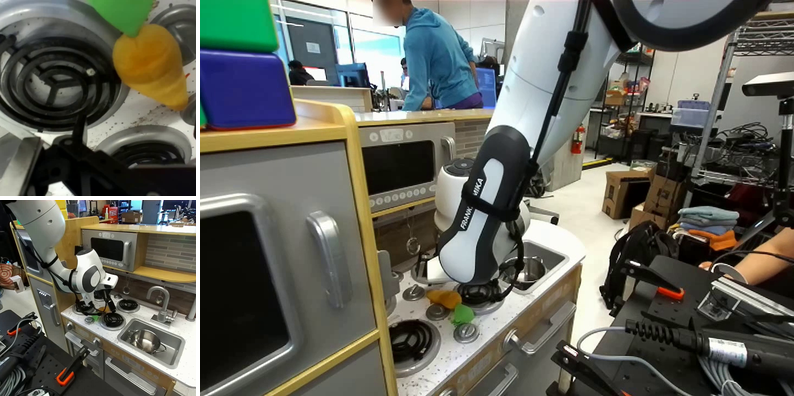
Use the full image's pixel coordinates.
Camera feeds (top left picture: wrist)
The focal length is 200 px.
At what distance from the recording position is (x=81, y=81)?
0.569ft

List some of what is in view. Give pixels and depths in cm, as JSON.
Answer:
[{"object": "carrot plush", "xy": [152, 64], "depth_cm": 15.2}, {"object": "speckled counter", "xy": [121, 119], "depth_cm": 22.7}, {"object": "burner", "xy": [146, 150], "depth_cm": 23.8}]

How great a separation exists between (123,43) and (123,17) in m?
0.019

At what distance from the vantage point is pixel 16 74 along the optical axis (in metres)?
0.171

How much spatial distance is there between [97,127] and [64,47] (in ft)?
0.358

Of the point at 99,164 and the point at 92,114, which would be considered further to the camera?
the point at 92,114

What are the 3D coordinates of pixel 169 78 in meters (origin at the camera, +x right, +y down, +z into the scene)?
(0.058, -0.016, 0.161)

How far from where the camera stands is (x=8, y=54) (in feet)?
0.523

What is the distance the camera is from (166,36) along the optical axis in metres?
0.147

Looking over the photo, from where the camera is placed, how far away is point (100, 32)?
15.1 centimetres

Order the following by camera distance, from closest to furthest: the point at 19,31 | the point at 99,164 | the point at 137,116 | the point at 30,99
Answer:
the point at 99,164 < the point at 19,31 < the point at 30,99 < the point at 137,116

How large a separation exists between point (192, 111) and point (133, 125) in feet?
0.223

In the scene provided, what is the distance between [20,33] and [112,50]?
0.070m

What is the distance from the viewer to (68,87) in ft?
0.611

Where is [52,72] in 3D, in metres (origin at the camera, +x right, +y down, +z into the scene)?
(-0.037, -0.021, 0.167)

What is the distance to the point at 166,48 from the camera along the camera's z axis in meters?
0.147

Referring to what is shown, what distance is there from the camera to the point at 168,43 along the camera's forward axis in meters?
0.147

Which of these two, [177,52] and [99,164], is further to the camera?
[177,52]
